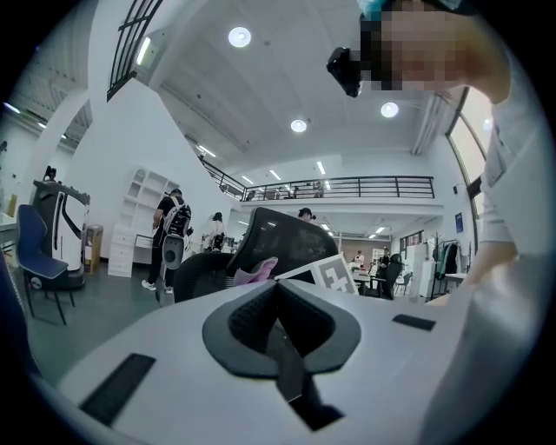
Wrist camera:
Prompt: how far away is pixel (257, 167) from the camera in this shot
[m] Leave out the unit.
Response: 5.72

Prompt: What distance is pixel (307, 168) from the camera at? [m] Leave out the unit.
Response: 6.06

Prompt: Find the depth of pixel (170, 189). [m] Leave out the unit.
Response: 2.07

Prompt: I'm wondering how far pixel (367, 246) is from pixel (261, 176). [m] Leave out the unit.
Response: 6.72

Prompt: What's the depth of pixel (261, 238) in this frame? [m] Leave out the unit.
Response: 0.27

